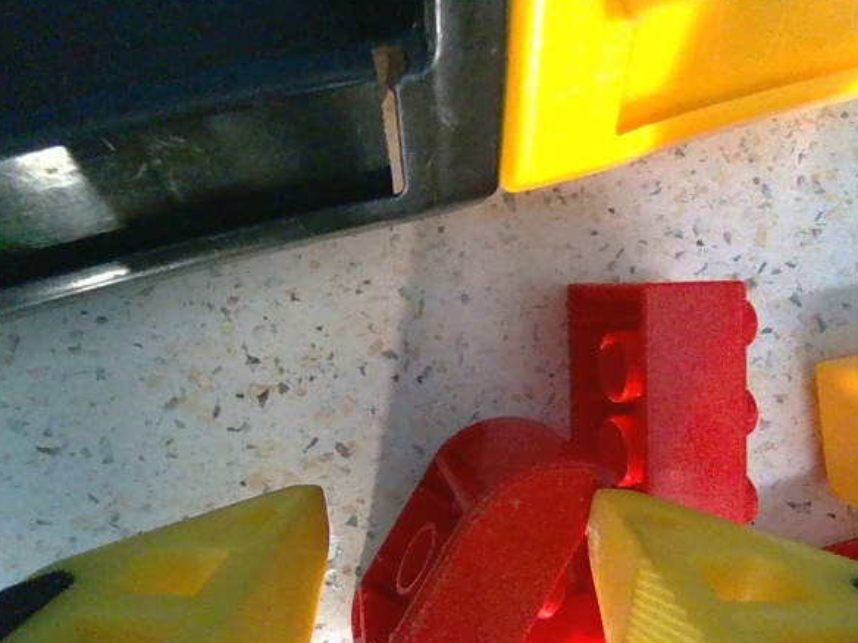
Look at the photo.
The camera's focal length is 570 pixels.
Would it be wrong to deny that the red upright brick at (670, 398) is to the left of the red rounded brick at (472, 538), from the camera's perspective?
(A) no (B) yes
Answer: A
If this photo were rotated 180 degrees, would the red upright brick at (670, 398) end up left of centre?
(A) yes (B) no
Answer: A
